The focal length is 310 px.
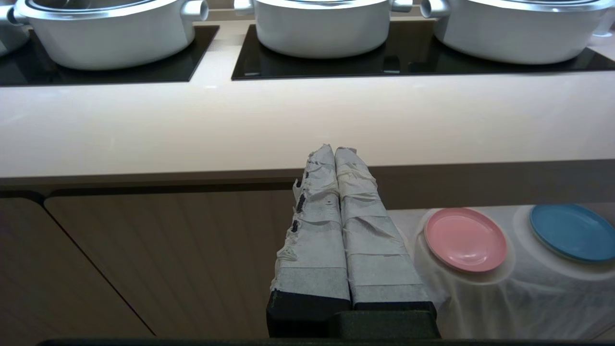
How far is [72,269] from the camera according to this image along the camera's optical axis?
0.57m

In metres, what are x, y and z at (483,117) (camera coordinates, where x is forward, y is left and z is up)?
(0.509, -0.286, 0.096)

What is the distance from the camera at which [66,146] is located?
0.47m

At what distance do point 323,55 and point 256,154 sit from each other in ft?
1.10

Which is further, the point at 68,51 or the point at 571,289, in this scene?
the point at 571,289

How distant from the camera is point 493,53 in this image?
639 millimetres

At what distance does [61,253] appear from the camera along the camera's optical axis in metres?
0.54

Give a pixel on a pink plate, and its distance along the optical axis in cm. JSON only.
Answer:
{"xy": [465, 239], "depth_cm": 81.9}

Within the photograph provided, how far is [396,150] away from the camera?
0.45 metres

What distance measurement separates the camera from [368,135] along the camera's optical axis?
1.556 ft

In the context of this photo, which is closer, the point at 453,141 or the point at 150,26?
the point at 453,141

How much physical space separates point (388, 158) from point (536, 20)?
0.43 metres

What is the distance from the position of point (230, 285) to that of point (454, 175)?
45.1 centimetres

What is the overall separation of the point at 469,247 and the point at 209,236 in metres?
0.65

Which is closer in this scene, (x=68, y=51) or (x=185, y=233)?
(x=185, y=233)

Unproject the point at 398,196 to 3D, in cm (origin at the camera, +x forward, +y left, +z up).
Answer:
(46.6, -13.4, -2.9)

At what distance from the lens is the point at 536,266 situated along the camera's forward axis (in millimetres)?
772

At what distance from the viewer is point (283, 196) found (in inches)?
17.64

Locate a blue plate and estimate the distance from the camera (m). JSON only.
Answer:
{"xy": [571, 232], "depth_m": 0.823}
